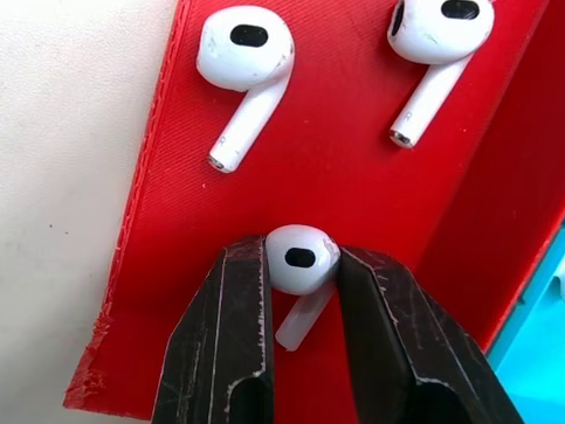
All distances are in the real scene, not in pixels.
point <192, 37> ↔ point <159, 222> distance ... 3.8cm.
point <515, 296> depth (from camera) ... 8.3cm.
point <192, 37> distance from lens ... 8.9cm.
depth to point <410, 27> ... 8.7cm.
